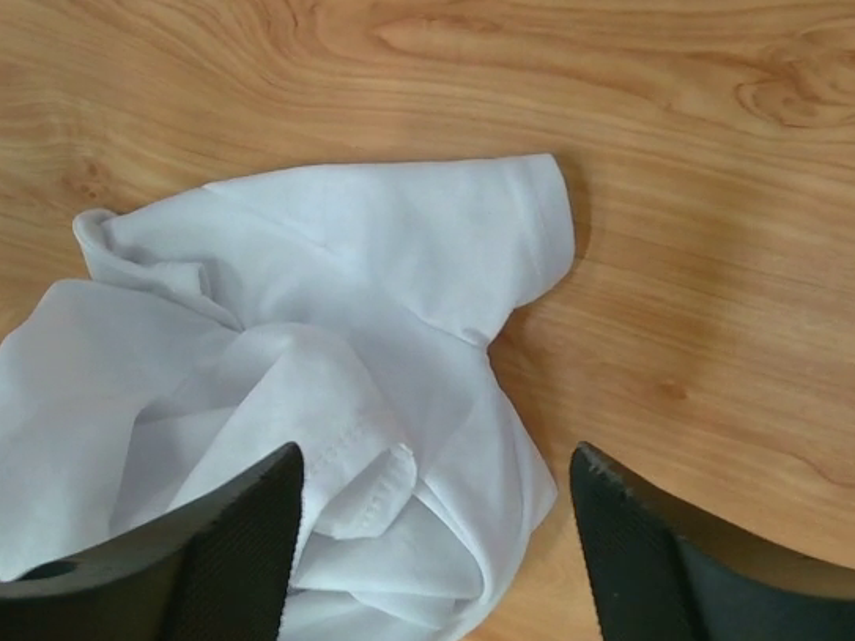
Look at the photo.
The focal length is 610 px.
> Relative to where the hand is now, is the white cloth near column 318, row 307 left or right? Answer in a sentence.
Relative to the end effector, the white cloth near column 318, row 307 falls on the left.
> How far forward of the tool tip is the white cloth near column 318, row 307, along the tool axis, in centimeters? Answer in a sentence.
For the fingertips to be even with the white cloth near column 318, row 307, the arm must advance 9.7 centimeters.
